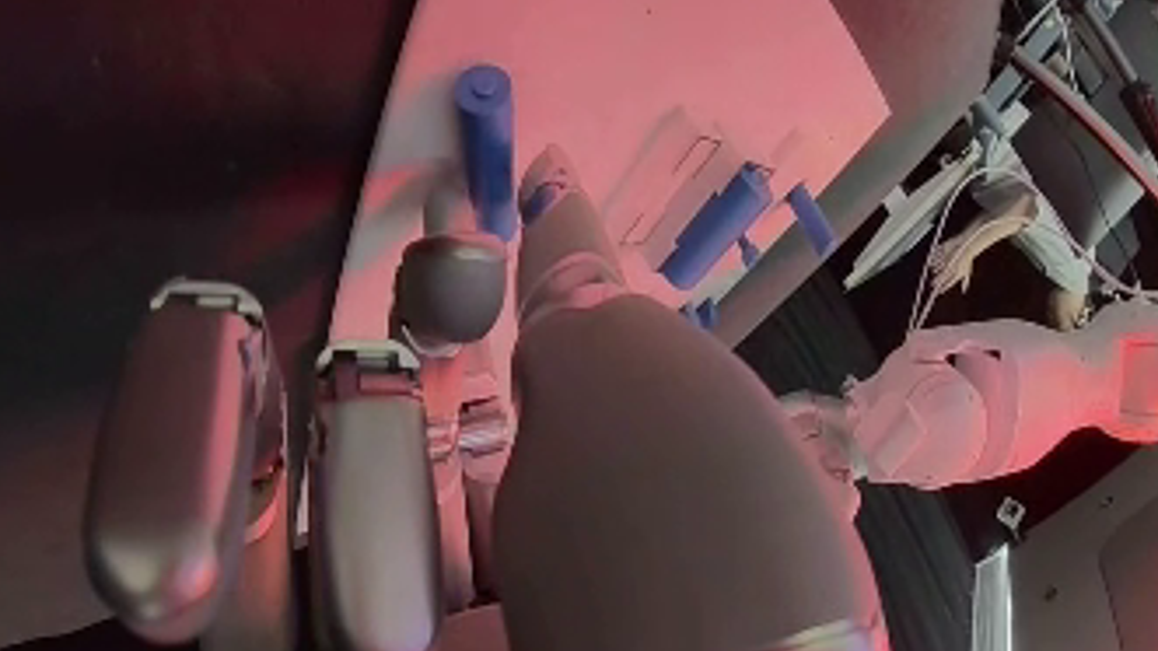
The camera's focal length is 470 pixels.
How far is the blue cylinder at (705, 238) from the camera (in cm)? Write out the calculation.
Physical span: about 6.3 cm
Endpoints: (666, 278), (767, 176)
Span in the image = sqrt((767 - 666)^2 + (278 - 176)^2) = 144 px
Depth = focal length * physical span / span in the image = 470 * 6.3 / 144 = 20.6 cm
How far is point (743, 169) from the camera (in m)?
0.190
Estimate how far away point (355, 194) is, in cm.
12.6
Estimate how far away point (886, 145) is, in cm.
39.7
